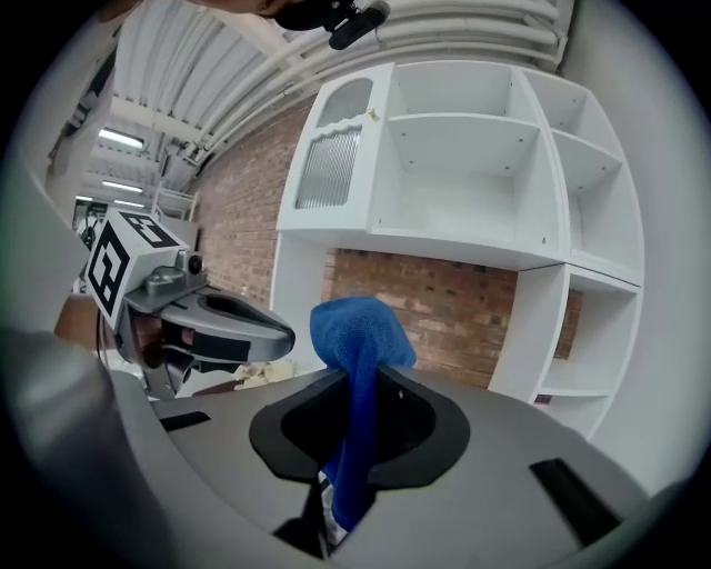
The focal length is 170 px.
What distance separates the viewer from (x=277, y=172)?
3.159 feet

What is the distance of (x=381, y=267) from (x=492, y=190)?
0.491 m

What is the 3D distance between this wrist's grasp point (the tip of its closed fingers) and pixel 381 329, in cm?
3.0

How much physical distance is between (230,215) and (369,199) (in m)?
1.589

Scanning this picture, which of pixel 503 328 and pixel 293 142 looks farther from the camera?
pixel 293 142

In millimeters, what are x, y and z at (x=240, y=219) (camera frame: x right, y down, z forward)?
(-1003, -531, 1142)

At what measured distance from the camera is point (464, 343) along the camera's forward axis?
1.781ft

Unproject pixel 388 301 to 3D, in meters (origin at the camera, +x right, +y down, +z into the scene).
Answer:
(0.099, 0.069, 0.660)

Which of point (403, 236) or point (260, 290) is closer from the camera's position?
point (403, 236)

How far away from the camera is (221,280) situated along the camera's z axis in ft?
4.153

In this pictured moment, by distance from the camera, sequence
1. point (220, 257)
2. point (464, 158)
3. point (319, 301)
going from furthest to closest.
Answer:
point (220, 257), point (319, 301), point (464, 158)

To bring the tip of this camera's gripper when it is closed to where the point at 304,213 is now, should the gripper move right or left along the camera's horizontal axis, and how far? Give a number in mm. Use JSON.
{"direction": "left", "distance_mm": 147}

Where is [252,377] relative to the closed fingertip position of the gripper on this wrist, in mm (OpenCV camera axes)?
(-164, 91, 106)

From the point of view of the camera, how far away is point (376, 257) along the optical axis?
2.229 feet

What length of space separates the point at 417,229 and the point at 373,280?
0.264 metres

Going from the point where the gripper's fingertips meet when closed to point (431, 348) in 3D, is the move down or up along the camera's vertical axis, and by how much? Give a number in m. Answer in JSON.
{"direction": "down", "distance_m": 0.191}

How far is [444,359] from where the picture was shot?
1.869ft

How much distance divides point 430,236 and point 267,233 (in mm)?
1033

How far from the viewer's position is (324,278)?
30.82 inches

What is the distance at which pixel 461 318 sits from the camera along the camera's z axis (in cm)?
54.9

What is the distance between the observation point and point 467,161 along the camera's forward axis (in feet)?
1.343

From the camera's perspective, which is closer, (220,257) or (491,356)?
(491,356)

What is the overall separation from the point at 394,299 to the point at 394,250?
0.211m

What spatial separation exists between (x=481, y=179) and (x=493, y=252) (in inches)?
13.88

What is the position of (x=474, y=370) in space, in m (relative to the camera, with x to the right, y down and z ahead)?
(0.418, 0.324, 0.522)

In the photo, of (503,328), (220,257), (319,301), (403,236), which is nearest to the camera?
(403,236)

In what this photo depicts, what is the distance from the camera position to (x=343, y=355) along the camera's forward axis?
0.331 ft
